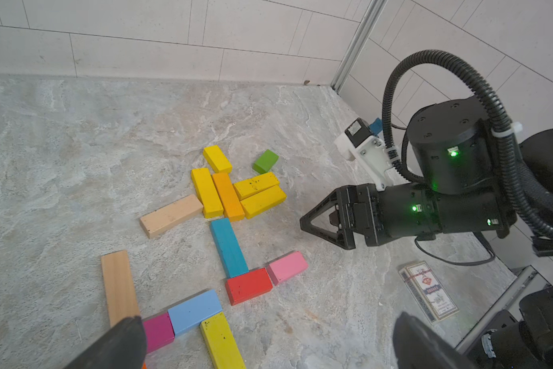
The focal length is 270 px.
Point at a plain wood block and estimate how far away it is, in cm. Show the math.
Pixel: (167, 217)
Endpoints: (143, 229), (199, 201)
Apparent size = √((199 − 143)² + (229 − 201)²) = 63 px
Real size ≈ 8.7 cm
Depth = focal length × real size ÷ apparent size = 270 × 8.7 ÷ 63 = 37.3 cm
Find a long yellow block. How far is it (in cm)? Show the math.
Pixel: (199, 175)
Endpoints: (198, 168), (215, 216)
Apparent size = √((215 − 198)² + (216 − 168)²) = 51 px
Real size ≈ 8.9 cm
Depth = focal length × real size ÷ apparent size = 270 × 8.9 ÷ 51 = 47.1 cm
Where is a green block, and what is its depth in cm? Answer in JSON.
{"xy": [266, 160], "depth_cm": 54.7}
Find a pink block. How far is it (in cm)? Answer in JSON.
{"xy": [290, 265], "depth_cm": 40.9}
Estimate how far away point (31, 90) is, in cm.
47.1
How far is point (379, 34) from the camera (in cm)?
84.6
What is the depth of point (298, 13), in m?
0.723
